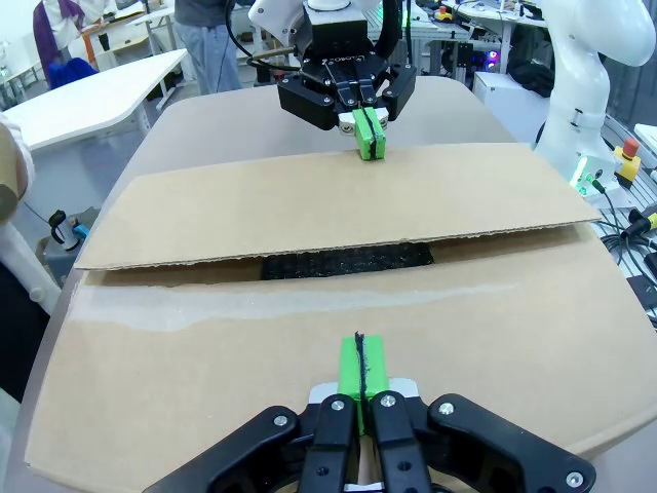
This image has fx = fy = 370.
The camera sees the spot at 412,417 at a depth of 9.7 centimeters.
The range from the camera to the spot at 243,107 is 61.5 centimeters.
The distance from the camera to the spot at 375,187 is 24.4 centimeters.
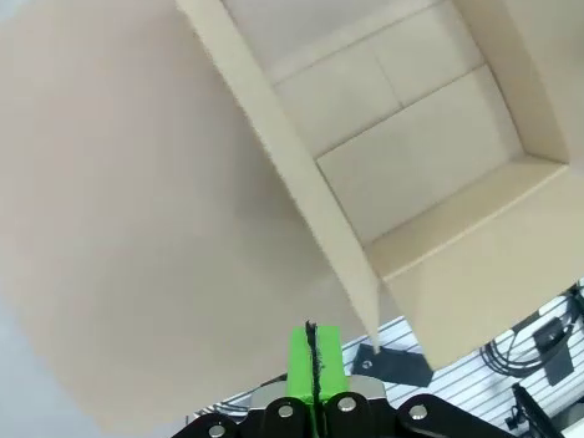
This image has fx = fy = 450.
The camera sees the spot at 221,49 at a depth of 31.2 centimeters.
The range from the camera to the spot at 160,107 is 49.9 centimeters.
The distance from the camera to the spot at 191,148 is 51.2 centimeters.
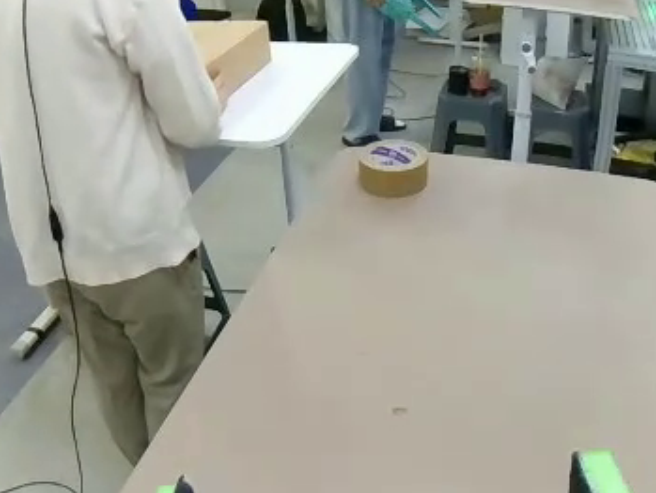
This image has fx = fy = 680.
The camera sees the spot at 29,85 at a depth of 94.1 centimeters.
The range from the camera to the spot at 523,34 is 233.3 centimeters.
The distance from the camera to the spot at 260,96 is 145.2 centimeters.
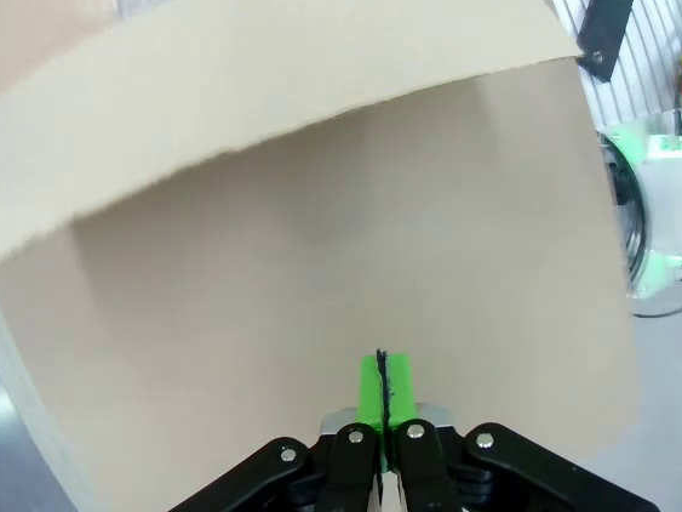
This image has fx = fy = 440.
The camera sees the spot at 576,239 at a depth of 35.3 centimeters.
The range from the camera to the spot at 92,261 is 33.9 centimeters.
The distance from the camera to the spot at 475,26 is 17.0 centimeters.
